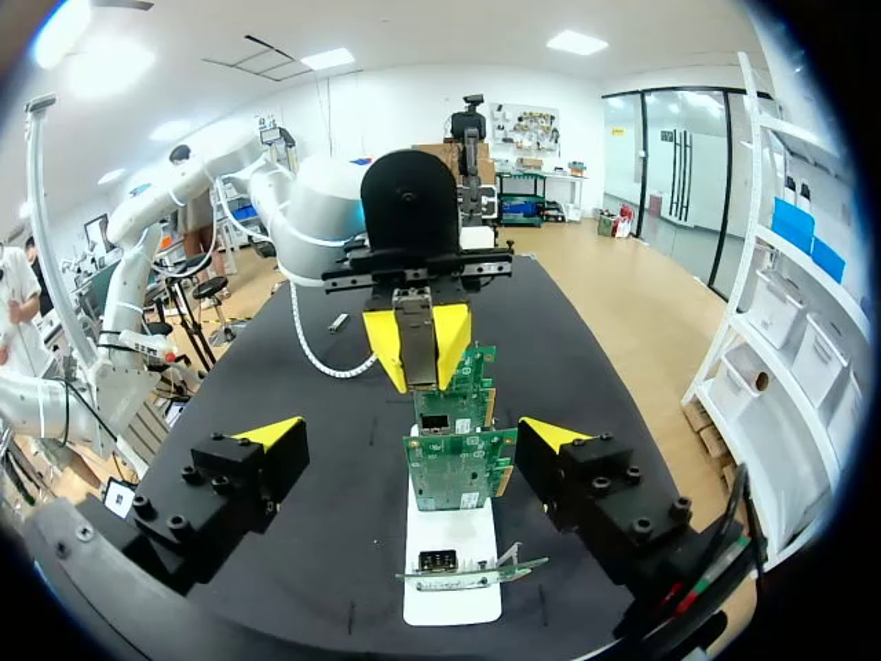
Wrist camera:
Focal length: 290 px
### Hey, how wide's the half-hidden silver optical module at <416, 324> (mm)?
around 16 mm

